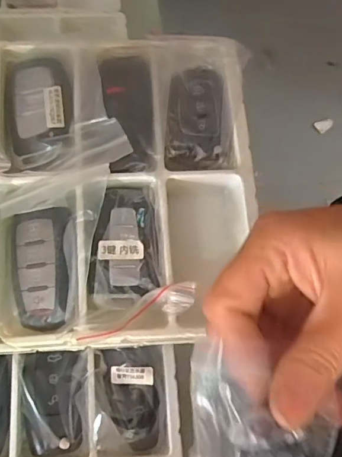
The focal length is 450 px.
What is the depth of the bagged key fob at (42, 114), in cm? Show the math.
Edge pixels: (39, 58), (38, 169)
True size ~ 6.5 cm
Size in the image = sqrt((39 - 38)**2 + (169 - 58)**2) = 111 px
Depth = focal length * true size / size in the image = 450 * 6.5 / 111 = 26.4 cm
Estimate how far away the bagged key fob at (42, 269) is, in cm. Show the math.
Edge pixels: (42, 209), (42, 331)
True size ~ 6.5 cm
Size in the image = 331 - 209 = 122 px
Depth = focal length * true size / size in the image = 450 * 6.5 / 122 = 24.0 cm
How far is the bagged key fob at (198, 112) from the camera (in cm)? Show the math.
Edge pixels: (198, 66), (198, 170)
True size ~ 6.1 cm
Size in the image = 170 - 66 = 104 px
Depth = focal length * true size / size in the image = 450 * 6.1 / 104 = 26.4 cm
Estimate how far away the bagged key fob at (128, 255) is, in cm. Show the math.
Edge pixels: (123, 187), (123, 309)
True size ~ 6.6 cm
Size in the image = 309 - 187 = 122 px
Depth = focal length * true size / size in the image = 450 * 6.6 / 122 = 24.3 cm
